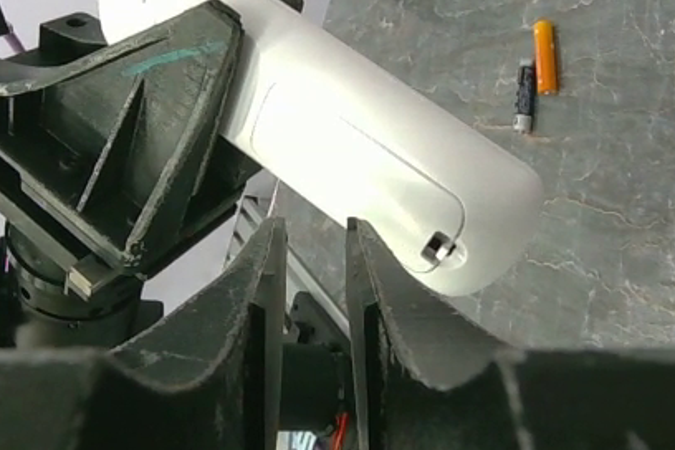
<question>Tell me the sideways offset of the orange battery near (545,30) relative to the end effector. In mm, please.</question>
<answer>129 right</answer>
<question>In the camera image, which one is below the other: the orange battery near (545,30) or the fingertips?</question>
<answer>the fingertips</answer>
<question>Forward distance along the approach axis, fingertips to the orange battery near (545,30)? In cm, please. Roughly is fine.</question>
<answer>20</answer>
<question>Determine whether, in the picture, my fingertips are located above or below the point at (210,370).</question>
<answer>above</answer>
